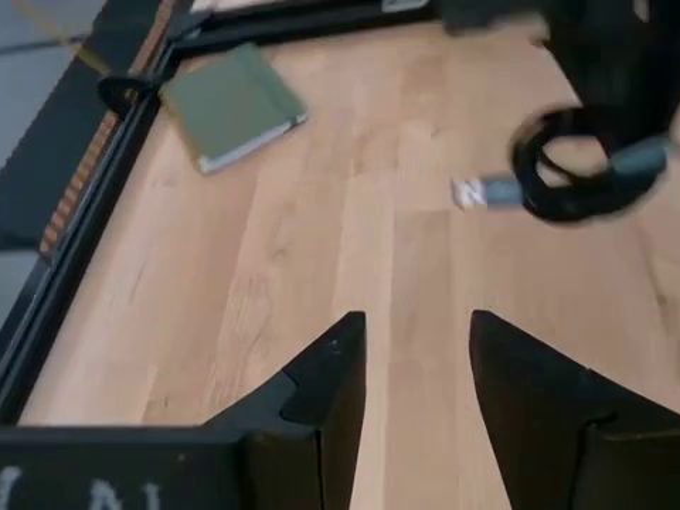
<question>What distance is point (391, 91) from the camera at?</question>
<answer>Around 490 mm</answer>
<question>Need depth of point (378, 126) from the camera.</question>
<answer>Around 467 mm</answer>
<question>Out of point (82, 393) and point (507, 71), which is closer in?</question>
<answer>Point (82, 393)</answer>
<question>what depth is point (78, 84) at</question>
<answer>Around 2387 mm</answer>
